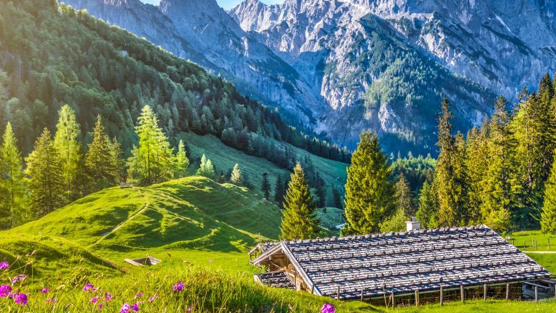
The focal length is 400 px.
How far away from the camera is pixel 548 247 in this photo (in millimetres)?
49407

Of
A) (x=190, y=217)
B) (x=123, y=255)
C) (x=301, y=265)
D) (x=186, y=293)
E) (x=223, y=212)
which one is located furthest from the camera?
(x=223, y=212)

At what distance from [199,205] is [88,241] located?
26.1 metres

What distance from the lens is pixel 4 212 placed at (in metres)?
59.8

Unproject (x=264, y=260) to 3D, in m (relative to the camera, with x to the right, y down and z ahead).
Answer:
(-1.33, 10.27, 39.37)

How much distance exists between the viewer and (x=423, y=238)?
3719 cm

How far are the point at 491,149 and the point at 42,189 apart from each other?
249 feet

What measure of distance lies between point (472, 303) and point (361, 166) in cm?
2334

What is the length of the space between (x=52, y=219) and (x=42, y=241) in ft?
95.2

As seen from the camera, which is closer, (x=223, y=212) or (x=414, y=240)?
(x=414, y=240)

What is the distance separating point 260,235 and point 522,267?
42377mm

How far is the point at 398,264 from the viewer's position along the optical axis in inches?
1291

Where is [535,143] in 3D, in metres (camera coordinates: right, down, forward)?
(44.46, -2.22, 69.61)

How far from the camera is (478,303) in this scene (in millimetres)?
29915

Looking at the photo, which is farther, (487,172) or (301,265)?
(487,172)

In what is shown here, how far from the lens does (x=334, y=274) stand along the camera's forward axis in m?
30.7

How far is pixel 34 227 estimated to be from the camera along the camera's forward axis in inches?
2099

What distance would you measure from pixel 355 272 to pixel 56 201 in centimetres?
5628

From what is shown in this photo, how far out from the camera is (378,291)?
95.2ft

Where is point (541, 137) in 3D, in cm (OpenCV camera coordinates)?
(4578, -338, 7006)

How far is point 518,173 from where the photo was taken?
6779cm

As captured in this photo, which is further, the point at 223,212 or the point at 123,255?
the point at 223,212

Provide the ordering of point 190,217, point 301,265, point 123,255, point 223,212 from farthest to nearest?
point 223,212, point 190,217, point 123,255, point 301,265
